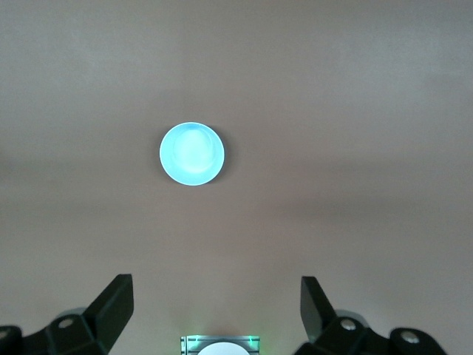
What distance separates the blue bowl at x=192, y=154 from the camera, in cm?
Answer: 57.8 cm
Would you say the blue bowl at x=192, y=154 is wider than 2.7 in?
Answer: yes
